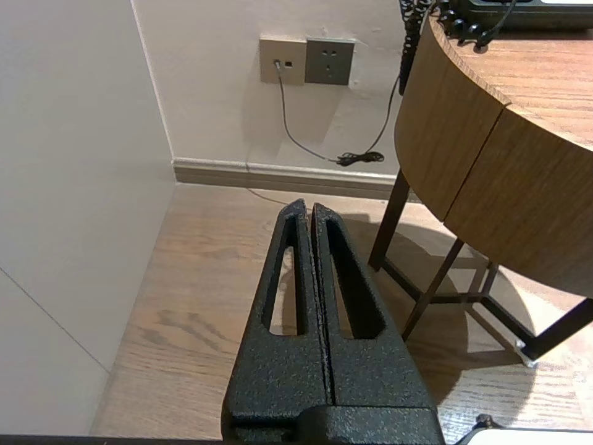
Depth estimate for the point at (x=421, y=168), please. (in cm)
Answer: 42.8
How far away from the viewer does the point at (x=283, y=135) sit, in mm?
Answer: 885
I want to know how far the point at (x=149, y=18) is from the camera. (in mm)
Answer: 698
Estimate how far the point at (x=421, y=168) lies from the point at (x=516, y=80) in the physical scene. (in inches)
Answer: 4.6
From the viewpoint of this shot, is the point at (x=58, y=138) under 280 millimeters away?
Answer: No.
